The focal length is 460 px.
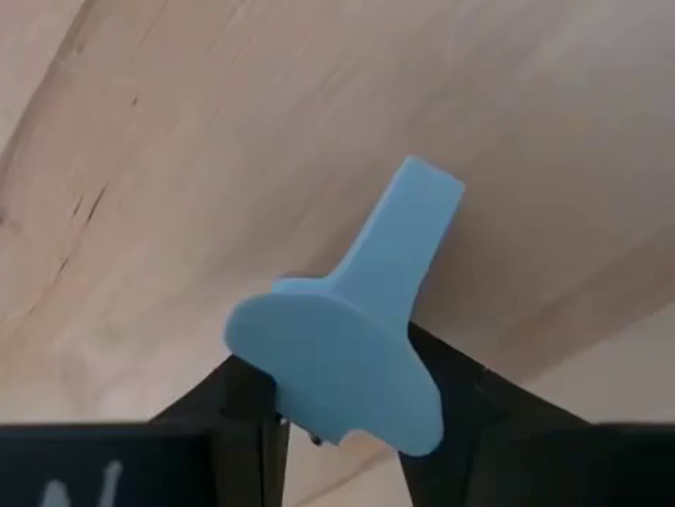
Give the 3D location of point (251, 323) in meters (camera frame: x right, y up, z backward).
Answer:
(-0.015, -0.012, -0.076)

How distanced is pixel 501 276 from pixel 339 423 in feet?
0.165

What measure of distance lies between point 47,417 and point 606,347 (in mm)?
174

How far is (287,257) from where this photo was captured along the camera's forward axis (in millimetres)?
113

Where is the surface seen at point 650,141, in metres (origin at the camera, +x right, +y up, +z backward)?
(0.058, 0.021, -0.090)

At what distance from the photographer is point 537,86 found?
9.1cm

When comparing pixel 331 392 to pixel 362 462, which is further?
pixel 362 462

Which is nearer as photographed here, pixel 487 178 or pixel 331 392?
pixel 331 392

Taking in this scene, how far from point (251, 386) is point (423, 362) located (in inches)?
1.20

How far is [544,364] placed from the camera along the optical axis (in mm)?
109

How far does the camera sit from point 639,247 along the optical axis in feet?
0.318

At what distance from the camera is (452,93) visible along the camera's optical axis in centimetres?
9.4

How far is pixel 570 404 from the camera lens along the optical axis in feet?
0.365

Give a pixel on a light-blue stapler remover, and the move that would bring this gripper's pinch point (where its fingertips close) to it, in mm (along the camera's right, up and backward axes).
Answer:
(343, 338), offset (1, 6, 36)

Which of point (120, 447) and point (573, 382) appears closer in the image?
point (120, 447)

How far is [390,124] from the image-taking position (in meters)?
0.098

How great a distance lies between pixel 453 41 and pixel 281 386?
7.2cm

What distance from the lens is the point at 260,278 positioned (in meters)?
0.116
